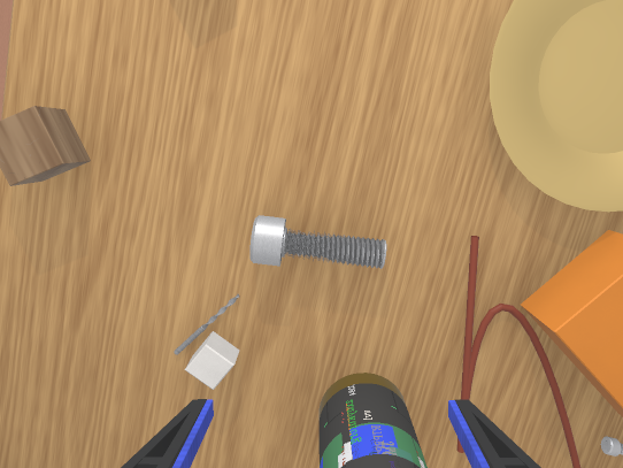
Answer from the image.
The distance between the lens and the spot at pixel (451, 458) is 35.4 centimetres.
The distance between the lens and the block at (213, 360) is 31.4 centimetres.
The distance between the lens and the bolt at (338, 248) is 30.0 centimetres.
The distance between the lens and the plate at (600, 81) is 29.6 centimetres.
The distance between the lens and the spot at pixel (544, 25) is 28.5 centimetres.
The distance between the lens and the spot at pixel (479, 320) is 33.2 centimetres.
